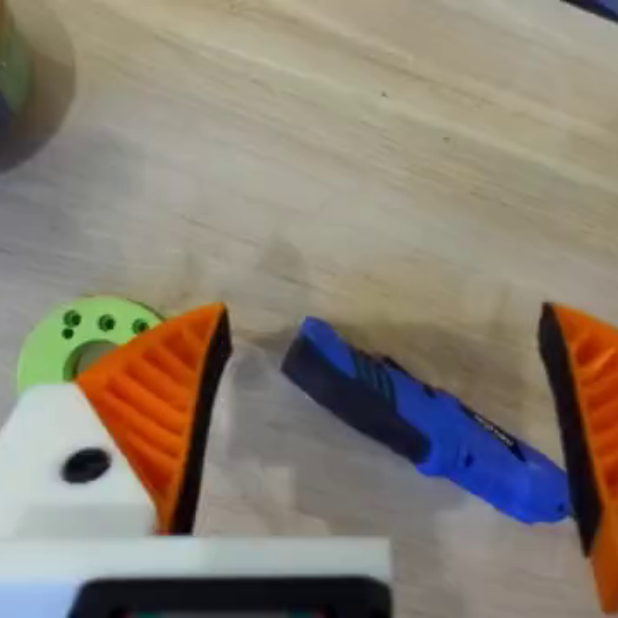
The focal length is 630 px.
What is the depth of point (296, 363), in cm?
36.9
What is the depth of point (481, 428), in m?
0.382
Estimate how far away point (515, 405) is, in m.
0.425
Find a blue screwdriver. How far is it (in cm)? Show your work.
Location: (426, 431)
Opposite edges: (294, 342), (565, 517)
Size in pixels = √((565 - 294)² + (517 - 342)²) = 323 px
True size ≈ 20.0 cm
Distance = focal length · true size / size in pixels = 630 · 20.0 / 323 = 39.0 cm
